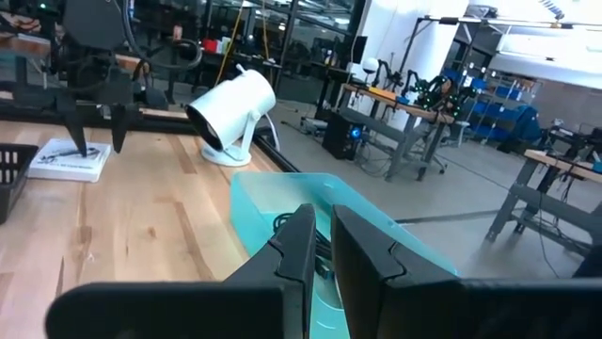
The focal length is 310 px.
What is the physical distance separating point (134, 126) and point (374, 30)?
4351mm

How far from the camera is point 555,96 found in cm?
471.7

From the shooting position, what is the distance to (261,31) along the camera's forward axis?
4098 millimetres

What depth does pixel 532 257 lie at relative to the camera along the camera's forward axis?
260.0cm

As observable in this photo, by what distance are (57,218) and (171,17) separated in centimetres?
398.1

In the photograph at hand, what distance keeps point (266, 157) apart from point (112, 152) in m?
0.31

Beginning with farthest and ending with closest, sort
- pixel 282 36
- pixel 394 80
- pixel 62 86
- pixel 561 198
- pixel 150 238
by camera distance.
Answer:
1. pixel 282 36
2. pixel 394 80
3. pixel 561 198
4. pixel 62 86
5. pixel 150 238

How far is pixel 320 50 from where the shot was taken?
452.4 centimetres

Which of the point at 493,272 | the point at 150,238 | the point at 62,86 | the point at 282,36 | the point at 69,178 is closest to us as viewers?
the point at 150,238

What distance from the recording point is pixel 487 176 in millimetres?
4555

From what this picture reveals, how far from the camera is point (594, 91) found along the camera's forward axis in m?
4.41

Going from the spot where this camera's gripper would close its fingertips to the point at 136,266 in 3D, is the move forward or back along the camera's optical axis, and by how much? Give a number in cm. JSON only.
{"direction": "forward", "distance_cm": 20.7}

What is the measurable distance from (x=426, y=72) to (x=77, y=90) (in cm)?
474.0

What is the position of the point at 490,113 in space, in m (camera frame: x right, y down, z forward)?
(3.252, -0.924, 5.162)

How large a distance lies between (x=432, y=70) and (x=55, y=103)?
15.693 ft

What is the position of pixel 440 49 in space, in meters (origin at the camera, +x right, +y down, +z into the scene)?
(2.015, -1.686, 4.332)

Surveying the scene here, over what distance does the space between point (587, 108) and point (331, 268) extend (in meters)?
5.97

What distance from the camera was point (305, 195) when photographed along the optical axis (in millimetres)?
517

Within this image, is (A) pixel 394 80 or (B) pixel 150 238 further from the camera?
(A) pixel 394 80

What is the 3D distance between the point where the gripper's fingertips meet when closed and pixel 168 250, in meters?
0.30

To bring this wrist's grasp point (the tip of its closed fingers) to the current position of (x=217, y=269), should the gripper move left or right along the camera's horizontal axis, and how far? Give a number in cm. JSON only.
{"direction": "left", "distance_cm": 10.2}

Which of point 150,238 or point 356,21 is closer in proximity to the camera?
point 150,238

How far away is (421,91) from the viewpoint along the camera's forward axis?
11.285ft

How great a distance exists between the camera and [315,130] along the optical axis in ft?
14.19

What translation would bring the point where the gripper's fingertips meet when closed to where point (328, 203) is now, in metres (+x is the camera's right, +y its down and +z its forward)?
(0.039, 0.042, 0.409)

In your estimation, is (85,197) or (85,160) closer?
(85,197)

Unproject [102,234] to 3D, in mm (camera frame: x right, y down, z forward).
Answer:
(-223, 75, 345)
